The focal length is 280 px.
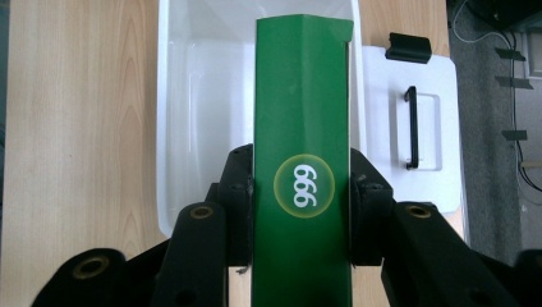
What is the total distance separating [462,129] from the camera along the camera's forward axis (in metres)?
1.184

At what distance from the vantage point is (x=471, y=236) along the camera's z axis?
1159mm

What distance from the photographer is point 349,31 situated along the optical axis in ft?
0.284

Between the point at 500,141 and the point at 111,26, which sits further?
the point at 500,141

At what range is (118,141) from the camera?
32.5cm

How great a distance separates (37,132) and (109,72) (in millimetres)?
102

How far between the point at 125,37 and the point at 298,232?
1.158 feet

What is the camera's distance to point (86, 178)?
12.38 inches

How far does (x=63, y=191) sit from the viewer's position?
0.309m

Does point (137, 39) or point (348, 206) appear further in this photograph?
point (137, 39)

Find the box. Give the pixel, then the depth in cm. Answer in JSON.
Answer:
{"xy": [302, 96], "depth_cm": 8.4}

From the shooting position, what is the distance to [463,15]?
4.055 feet

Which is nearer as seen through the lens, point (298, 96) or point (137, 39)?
point (298, 96)

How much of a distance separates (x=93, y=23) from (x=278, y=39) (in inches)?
13.51

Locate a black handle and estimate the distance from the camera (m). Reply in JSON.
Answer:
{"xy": [412, 128], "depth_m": 0.344}

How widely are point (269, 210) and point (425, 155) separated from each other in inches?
14.74

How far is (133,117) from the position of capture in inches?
13.00

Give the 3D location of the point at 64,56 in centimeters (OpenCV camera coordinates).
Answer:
(-23.8, -11.1, 31.9)

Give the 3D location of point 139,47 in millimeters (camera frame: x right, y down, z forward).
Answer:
(-159, -128, 337)
